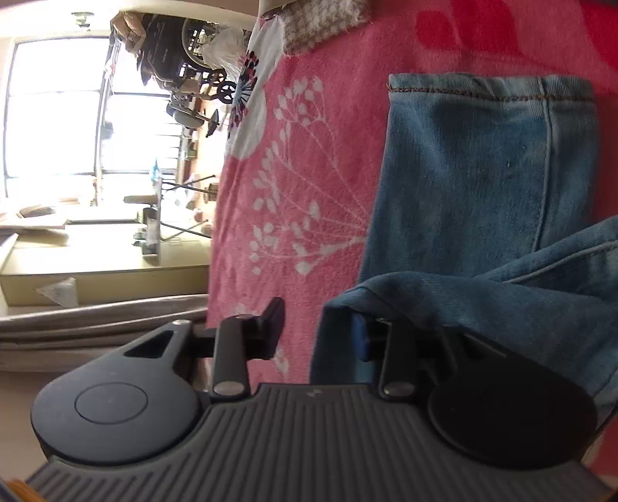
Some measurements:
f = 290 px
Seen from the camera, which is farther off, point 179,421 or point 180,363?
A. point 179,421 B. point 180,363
B.

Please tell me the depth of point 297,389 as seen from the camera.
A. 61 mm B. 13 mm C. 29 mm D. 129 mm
A.

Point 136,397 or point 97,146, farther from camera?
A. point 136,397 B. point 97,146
B.

